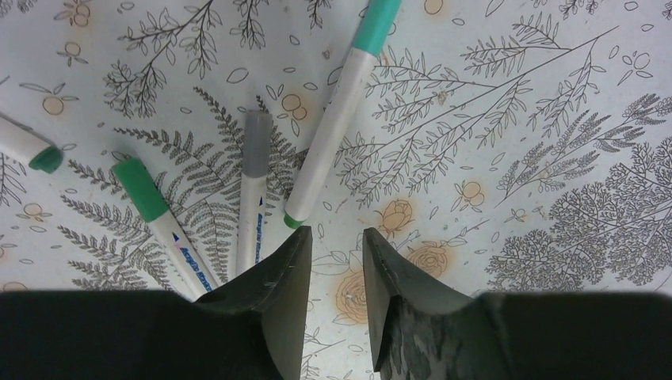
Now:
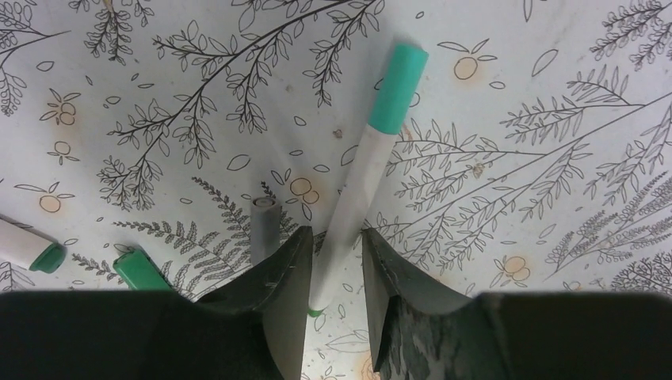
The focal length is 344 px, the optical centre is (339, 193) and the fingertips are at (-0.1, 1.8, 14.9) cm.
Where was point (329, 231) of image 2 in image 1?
[312, 148]
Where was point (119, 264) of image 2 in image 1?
[114, 172]
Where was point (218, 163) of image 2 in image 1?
[219, 75]
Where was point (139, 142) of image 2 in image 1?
[148, 49]
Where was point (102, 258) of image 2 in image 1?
[98, 166]
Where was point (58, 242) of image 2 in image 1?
[56, 146]
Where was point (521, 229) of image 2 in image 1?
[477, 156]
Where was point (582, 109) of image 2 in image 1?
[524, 49]
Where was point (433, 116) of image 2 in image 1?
[406, 45]
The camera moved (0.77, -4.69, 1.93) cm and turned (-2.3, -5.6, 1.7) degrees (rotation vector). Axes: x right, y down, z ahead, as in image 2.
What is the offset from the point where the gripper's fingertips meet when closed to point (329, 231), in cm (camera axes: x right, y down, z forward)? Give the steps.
Match in image 1: (312, 148)
Lens distortion: small
Without the rotation = (312, 148) rotated by (2.3, 5.6, -1.7) degrees = (344, 134)
Disparity in y = 134 - 231 = -97 px
Pixels from centre = 134 - 193 = -59 px
Depth = (focal length * move down - pixels from centre * move ahead) / disparity = (344 * (-4.69) - (-59) * 1.93) / (-97) = (-1613.36 - (-113.87)) / (-97) = -1499.49 / (-97) = 15.5 cm
Right of the camera = (x - centre x) * depth / focal length = (329 - 339) * 15.5 / 344 = -0.5 cm
Down from the camera = (y - centre y) * depth / focal length = (231 - 193) * 15.5 / 344 = 1.7 cm
From the fingertips = (right, down, depth) - fingertips = (-0.5, 1.7, 15.5) - (-0.1, 1.8, 14.9) = (-0.4, -0.1, 0.6) cm
Would the fingertips close on that exact spot? yes
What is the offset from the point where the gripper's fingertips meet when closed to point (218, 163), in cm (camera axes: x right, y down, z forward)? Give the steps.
Match in image 1: (219, 75)
Lens distortion: small
Without the rotation = (219, 75) rotated by (2.3, 5.6, -1.7) degrees = (251, 66)
Disparity in y = 66 - 163 = -97 px
Pixels from centre = 66 - 193 = -127 px
Depth = (focal length * move down - pixels from centre * move ahead) / disparity = (344 * (-4.69) - (-127) * 1.93) / (-97) = (-1613.36 - (-245.11)) / (-97) = -1368.25 / (-97) = 14.1 cm
Right of the camera = (x - centre x) * depth / focal length = (218 - 339) * 14.1 / 344 = -5.0 cm
Down from the camera = (y - centre y) * depth / focal length = (163 - 193) * 14.1 / 344 = -1.2 cm
From the fingertips = (right, down, depth) - fingertips = (-5.0, -1.2, 14.1) - (-0.1, 1.8, 14.9) = (-4.9, -3.0, -0.8) cm
Would the fingertips close on that exact spot? no
